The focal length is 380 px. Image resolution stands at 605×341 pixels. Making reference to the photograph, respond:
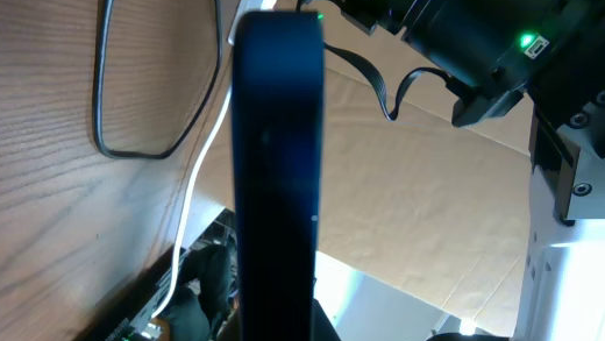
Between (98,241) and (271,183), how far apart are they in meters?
0.324

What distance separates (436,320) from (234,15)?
12.210 feet

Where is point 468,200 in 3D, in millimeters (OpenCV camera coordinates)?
(363, 67, 845)

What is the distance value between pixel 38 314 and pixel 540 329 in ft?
1.100

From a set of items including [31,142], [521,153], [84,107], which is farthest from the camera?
[521,153]

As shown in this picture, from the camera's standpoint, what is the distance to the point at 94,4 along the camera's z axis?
0.645ft

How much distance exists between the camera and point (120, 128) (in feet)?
0.906

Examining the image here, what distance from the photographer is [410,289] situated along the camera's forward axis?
0.918 metres

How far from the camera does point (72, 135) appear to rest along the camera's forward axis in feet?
0.735

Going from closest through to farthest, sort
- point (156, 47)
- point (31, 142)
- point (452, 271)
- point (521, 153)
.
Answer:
point (31, 142) < point (156, 47) < point (521, 153) < point (452, 271)

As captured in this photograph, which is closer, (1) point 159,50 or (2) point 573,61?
(2) point 573,61

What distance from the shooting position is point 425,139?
829mm

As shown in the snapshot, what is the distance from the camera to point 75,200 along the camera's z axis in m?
0.257

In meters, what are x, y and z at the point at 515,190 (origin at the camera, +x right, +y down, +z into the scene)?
(0.454, 0.043, 0.825)

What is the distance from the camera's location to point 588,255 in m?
0.178

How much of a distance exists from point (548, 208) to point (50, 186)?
271 millimetres

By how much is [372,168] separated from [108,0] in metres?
0.714

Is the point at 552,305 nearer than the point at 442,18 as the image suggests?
No

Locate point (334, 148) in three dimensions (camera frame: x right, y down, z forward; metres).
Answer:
(0.071, -0.050, 0.866)

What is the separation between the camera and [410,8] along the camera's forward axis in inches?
6.36

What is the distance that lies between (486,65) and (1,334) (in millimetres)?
324

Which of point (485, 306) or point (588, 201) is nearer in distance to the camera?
point (588, 201)

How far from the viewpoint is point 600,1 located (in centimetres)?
14.7
